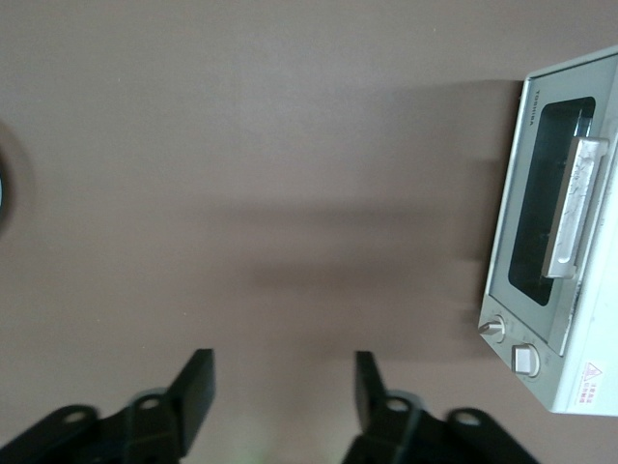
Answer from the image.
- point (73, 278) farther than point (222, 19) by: 7.6 centimetres.
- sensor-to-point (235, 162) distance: 51.6 centimetres.
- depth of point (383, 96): 49.9 centimetres.
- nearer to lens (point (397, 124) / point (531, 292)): Point (531, 292).
